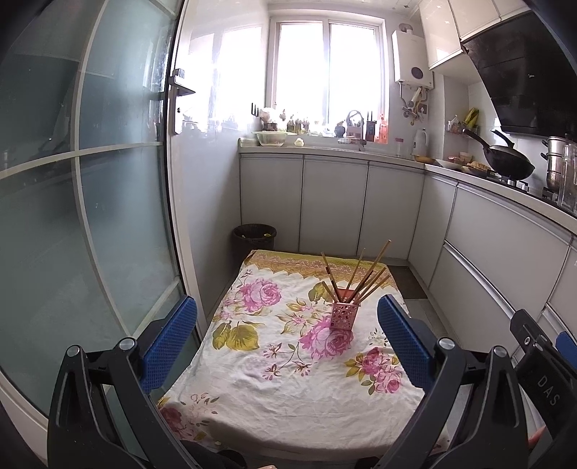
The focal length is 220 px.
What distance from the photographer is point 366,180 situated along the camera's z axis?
1297 mm

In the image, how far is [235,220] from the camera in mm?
1369

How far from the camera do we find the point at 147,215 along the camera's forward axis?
16.80 inches

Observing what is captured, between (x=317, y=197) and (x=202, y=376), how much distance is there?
117.9 cm

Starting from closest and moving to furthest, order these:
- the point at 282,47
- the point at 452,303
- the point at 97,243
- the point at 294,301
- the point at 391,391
the point at 97,243 < the point at 391,391 < the point at 294,301 < the point at 452,303 < the point at 282,47

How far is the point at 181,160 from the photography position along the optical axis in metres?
0.509

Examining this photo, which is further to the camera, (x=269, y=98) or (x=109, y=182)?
(x=269, y=98)

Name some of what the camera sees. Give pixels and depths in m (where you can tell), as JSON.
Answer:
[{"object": "pink perforated utensil holder", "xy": [344, 316], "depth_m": 0.575}, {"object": "floral cloth", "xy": [274, 393], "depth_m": 0.396}, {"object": "frosted glass door", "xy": [90, 217]}, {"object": "dark waste bin", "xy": [254, 240], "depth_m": 1.189}]

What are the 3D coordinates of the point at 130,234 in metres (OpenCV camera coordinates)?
(-0.321, -0.003, 0.371)

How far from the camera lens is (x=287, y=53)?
156.6cm

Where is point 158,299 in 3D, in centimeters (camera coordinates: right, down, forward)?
(-32.1, 15.9, 46.8)

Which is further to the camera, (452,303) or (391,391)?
(452,303)

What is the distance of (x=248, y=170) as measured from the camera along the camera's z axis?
53.37 inches

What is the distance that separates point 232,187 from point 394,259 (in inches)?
47.92

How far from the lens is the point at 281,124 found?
1746 millimetres

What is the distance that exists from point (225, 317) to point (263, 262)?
0.342 m

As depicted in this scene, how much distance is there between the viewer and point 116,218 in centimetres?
32.4

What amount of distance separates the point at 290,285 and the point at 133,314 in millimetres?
536
